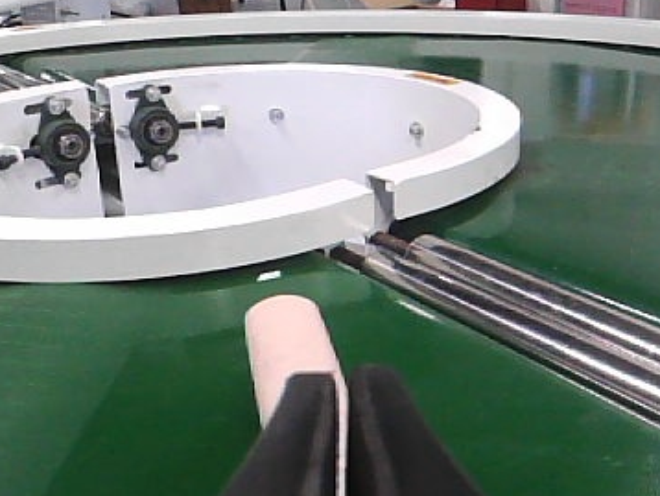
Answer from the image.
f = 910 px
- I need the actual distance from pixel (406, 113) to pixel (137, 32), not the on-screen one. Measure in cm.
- Around 72.3 cm.
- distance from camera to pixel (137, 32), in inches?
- It's about 62.6 in away.
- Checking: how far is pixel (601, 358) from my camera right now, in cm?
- Roughly 50.9 cm from the viewpoint.
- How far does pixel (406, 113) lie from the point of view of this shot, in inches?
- 41.3 in from the camera.
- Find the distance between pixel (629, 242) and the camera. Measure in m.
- Roughly 0.669 m.
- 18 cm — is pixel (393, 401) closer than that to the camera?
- Yes
